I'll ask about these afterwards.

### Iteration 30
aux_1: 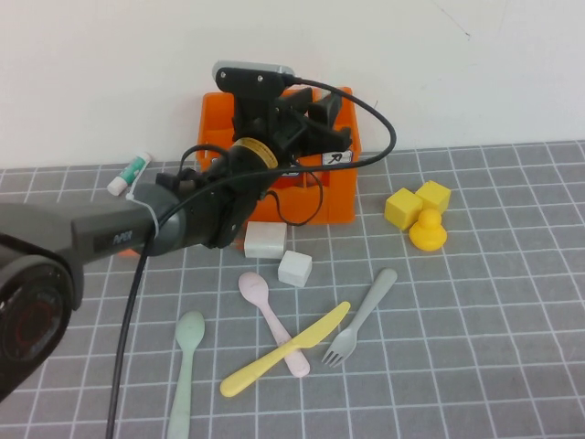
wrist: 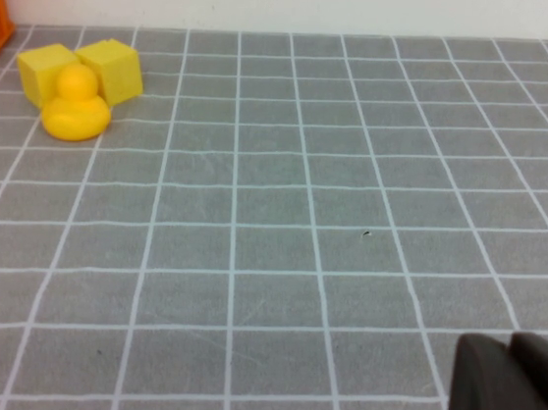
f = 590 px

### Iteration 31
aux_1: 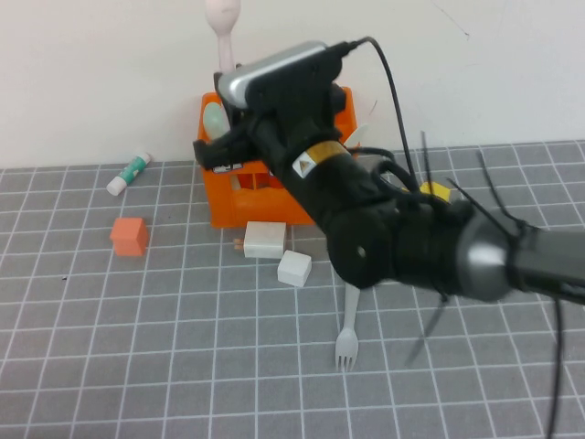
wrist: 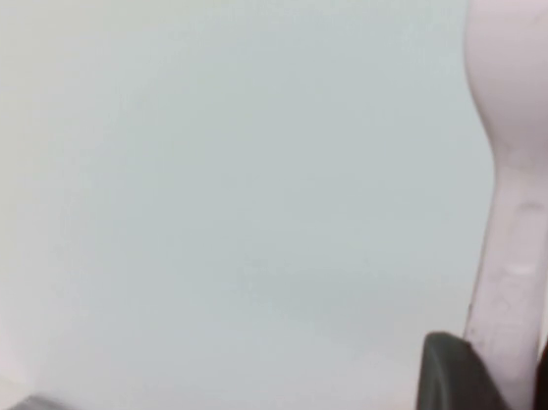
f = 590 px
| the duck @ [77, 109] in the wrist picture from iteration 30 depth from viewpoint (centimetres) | 41.0 |
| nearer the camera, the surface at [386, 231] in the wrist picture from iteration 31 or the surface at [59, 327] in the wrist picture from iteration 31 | surface at [386, 231] in the wrist picture from iteration 31 |
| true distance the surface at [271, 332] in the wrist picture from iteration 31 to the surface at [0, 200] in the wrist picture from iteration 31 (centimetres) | 27.4 |
